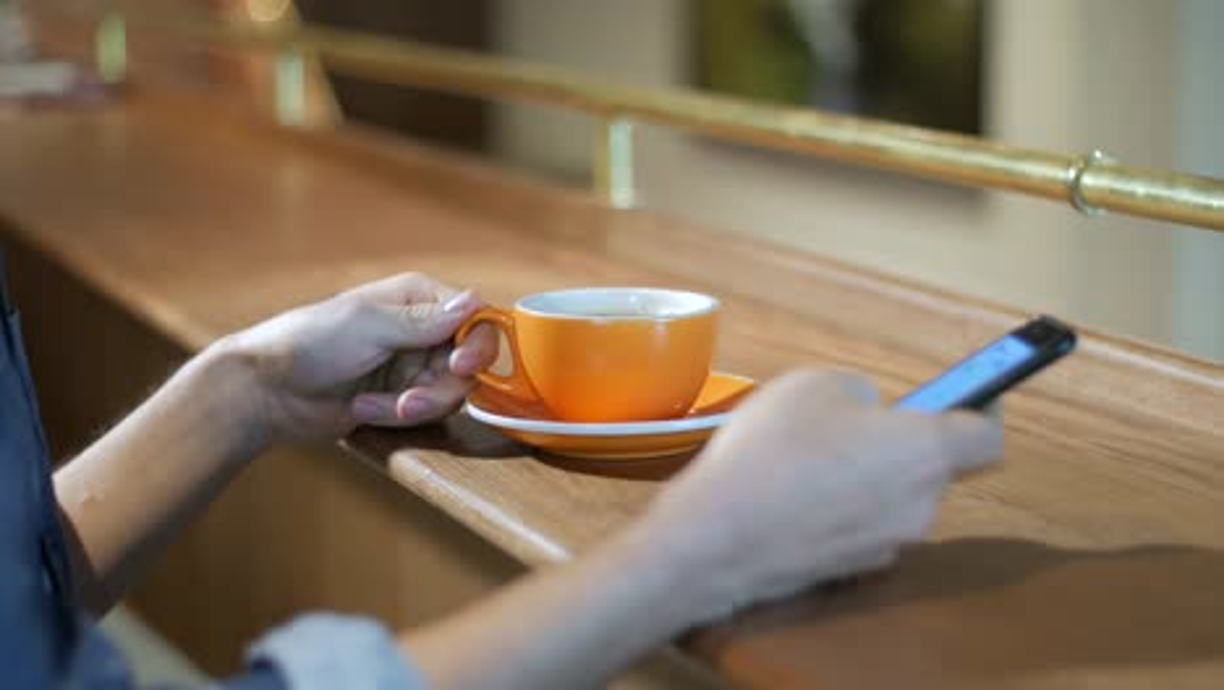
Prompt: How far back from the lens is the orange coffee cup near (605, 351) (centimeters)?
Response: About 149 cm.

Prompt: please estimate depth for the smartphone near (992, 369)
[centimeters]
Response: About 135 cm.

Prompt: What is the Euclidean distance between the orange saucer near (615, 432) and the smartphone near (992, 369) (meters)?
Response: About 0.22 m.

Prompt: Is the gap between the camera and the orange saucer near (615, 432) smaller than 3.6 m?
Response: Yes.

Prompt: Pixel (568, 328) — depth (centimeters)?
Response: About 150 cm.

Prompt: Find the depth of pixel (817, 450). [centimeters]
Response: About 129 cm.

